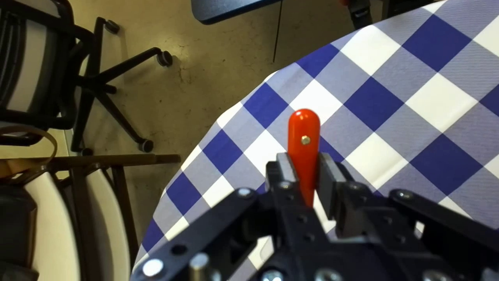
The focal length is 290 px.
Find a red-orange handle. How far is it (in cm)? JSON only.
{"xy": [304, 125], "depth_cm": 16.0}
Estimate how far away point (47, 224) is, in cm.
67.6
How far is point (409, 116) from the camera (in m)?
0.290
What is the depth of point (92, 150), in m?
1.502
